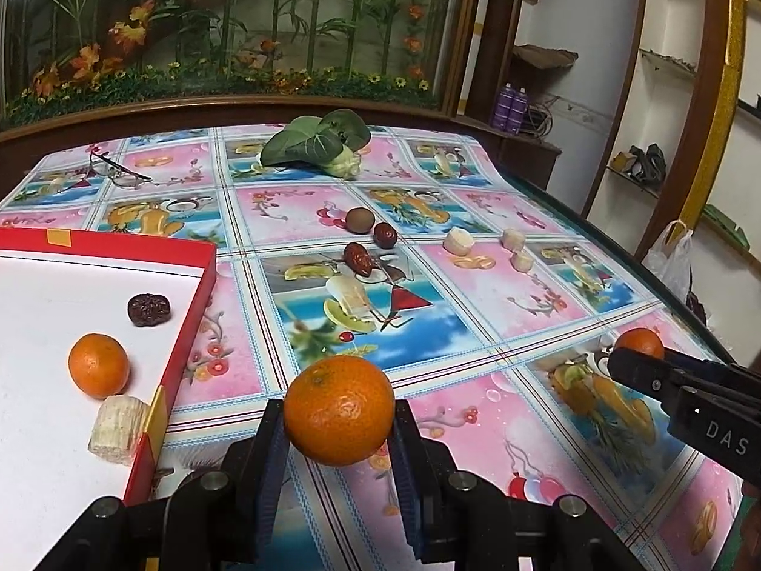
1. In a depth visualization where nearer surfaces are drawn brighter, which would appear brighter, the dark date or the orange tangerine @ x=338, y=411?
the orange tangerine
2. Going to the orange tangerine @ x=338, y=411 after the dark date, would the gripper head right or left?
right
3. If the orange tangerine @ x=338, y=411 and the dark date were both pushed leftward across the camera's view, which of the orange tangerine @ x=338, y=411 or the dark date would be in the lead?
the dark date
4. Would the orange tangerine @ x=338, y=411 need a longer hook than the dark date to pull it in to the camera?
no
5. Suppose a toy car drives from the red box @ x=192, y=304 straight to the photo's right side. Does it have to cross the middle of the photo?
yes
